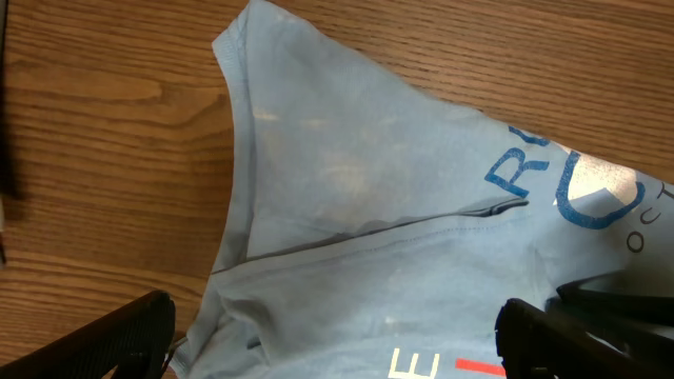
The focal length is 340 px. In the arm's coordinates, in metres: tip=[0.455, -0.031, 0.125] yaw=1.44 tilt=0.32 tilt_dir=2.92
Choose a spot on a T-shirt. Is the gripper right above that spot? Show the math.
T-shirt: at (415, 215)
Spot straight below the gripper: (331, 216)
Offset right in the image ≈ 0.053 m
Offset up in the image ≈ 0.002 m
Image right, in the arm's axes = (cos(yaw), sin(yaw)) = (cos(1.44), sin(1.44)) = (0.130, 0.991)
Image up, in the arm's axes = (-sin(yaw), cos(yaw)) = (-0.991, 0.130)
Move = offset right × image right + offset up × image up = 0.053 × (0.130, 0.991) + 0.002 × (-0.991, 0.130) = (0.005, 0.053) m
Goal = tip + move = (0.455, -0.031) + (0.005, 0.053) = (0.460, 0.022) m
Distance to move = √(0.005² + 0.053²) = 0.053 m
Lined up (within 0.02 m)? 0.053 ≥ 0.02, so no
